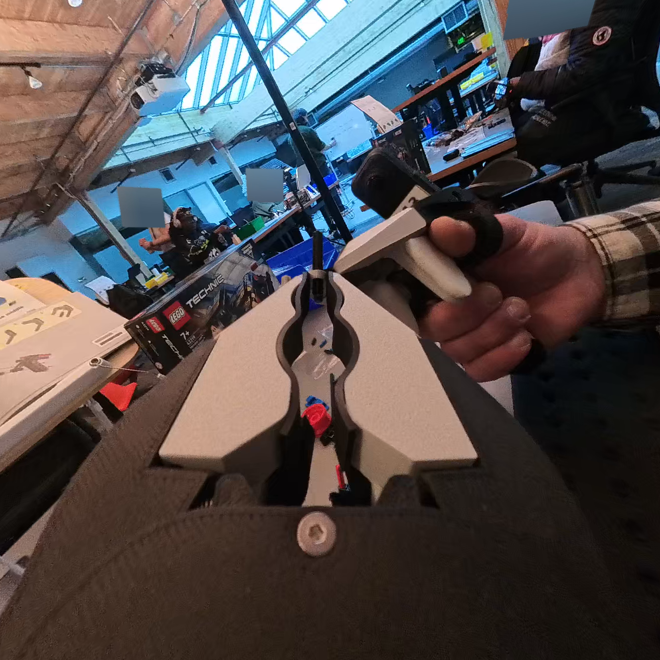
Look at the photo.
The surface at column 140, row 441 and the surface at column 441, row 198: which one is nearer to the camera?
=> the surface at column 140, row 441
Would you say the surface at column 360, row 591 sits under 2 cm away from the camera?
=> nope
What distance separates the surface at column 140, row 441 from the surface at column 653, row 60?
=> 220.4 cm
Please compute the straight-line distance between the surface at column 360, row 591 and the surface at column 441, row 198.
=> 18.8 cm
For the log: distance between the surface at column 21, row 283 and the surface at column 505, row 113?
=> 242.6 cm
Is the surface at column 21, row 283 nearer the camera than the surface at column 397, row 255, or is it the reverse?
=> the surface at column 397, row 255
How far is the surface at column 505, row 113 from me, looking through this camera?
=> 188.8 cm
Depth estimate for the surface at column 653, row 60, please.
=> 131.8 cm
